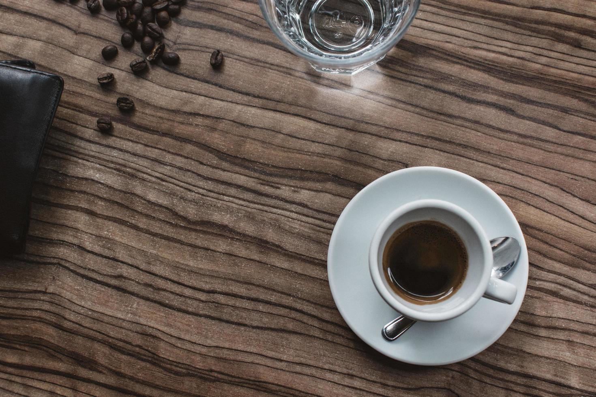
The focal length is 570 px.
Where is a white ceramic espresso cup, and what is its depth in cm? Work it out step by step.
Position in the image: (472, 276)
Endpoints: (380, 224), (511, 303)
Apparent size = √((511 - 380)² + (303 - 224)²) = 153 px
Physical size ≈ 8.4 cm
Depth = focal length · physical size / apparent size = 570 · 8.4 / 153 = 31.3 cm
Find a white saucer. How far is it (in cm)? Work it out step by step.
Position in the image: (374, 306)
Endpoints: (393, 172), (445, 363)
Apparent size = √((445 - 393)² + (363 - 172)²) = 198 px
Physical size ≈ 11.9 cm
Depth = focal length · physical size / apparent size = 570 · 11.9 / 198 = 34.3 cm
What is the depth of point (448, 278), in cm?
34.1
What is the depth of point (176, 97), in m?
0.385
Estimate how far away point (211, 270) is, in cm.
37.5
